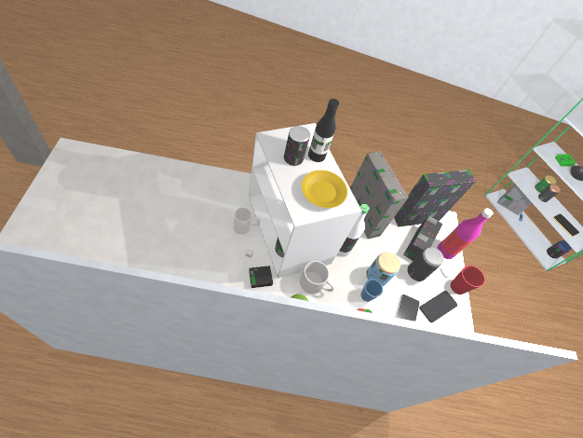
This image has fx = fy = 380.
Prompt: need distance the jar at (384, 267) to the point at (316, 266)
In m, please. Digits only.
Response: 0.24

Prompt: Is the mug at (316, 276) less than 1 m out from the lens? Reply YES or NO.
Response: NO

Prompt: How far from the camera would you say the point at (169, 261) is in m? Digits only.
Response: 1.42

Prompt: Camera-to-cup at (470, 277) range in m? Digits only.
Response: 1.53

Prompt: dist the cup at (470, 277) to the point at (320, 290) in m? Digits only.
Response: 0.58

